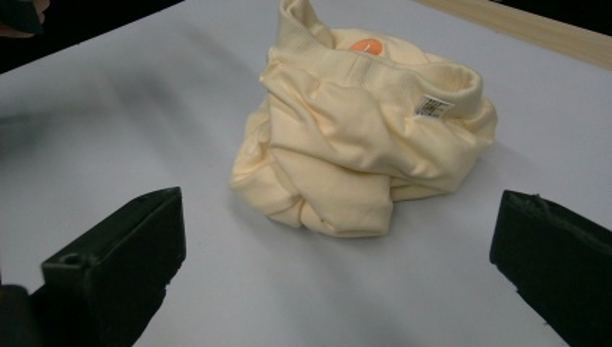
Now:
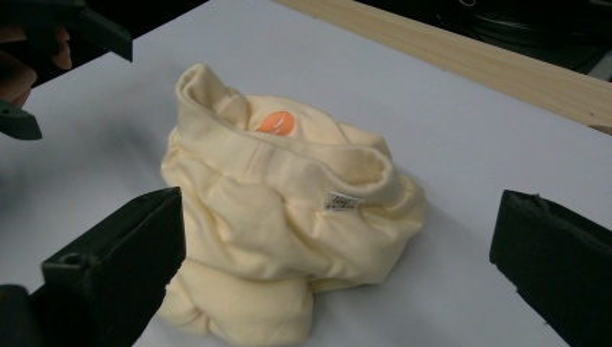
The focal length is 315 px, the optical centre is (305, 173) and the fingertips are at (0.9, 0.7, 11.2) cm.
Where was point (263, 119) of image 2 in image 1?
[350, 45]
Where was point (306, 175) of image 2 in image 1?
[400, 83]
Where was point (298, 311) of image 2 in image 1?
[385, 202]
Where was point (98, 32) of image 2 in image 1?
out of view
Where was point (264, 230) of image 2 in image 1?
[366, 123]
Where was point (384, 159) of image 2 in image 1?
[472, 72]
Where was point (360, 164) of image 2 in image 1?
[447, 77]
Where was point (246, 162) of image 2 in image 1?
[345, 71]
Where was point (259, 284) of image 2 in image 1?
[354, 174]
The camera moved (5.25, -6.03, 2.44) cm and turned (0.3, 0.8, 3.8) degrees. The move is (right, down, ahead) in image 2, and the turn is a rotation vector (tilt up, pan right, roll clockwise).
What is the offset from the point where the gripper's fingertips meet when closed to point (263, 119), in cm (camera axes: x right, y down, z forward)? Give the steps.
In image 1: (350, 45)
Lens distortion: small
With the camera's turn undone = (350, 45) rotated by (-0.3, -0.8, -3.8) degrees = (337, 45)
Disparity in x = 337 - 263 = 74 px
Pixels from centre = 337 - 305 = 32 px
Depth = (focal length * move right - pixels from centre * move ahead) / disparity = (315 * 5.25 - 32 * 2.44) / 74 = (1653.75 - 78.08) / 74 = 1575.67 / 74 = 21.3 cm
Right of the camera = (x - centre x) * depth / focal length = (263 - 305) * 21.3 / 315 = -2.8 cm
Down from the camera = (y - centre y) * depth / focal length = (119 - 173) * 21.3 / 315 = -3.7 cm
From the fingertips = (right, down, depth) - fingertips = (-2.8, -3.7, 21.3) - (0.9, 0.7, 11.2) = (-3.7, -4.4, 10.1) cm
If I closed now, would that point be between the fingertips? no
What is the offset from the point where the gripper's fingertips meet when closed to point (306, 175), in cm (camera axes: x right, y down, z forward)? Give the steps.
In image 1: (400, 83)
Lens distortion: small
With the camera's turn undone = (400, 83) rotated by (-0.3, -0.8, -3.8) degrees = (389, 79)
Disparity in y = 79 - 175 = -96 px
Pixels from centre = 79 - 173 = -94 px
Depth = (focal length * move down - pixels from centre * move ahead) / disparity = (315 * (-6.03) - (-94) * 2.44) / (-96) = (-1899.45 - (-229.36)) / (-96) = -1670.09 / (-96) = 17.4 cm
Right of the camera = (x - centre x) * depth / focal length = (306 - 305) * 17.4 / 315 = 0.1 cm
Down from the camera = (y - centre y) * depth / focal length = (175 - 173) * 17.4 / 315 = 0.1 cm
From the fingertips = (right, down, depth) - fingertips = (0.1, 0.1, 17.4) - (0.9, 0.7, 11.2) = (-0.8, -0.6, 6.2) cm
If I closed now, would that point be between the fingertips? no
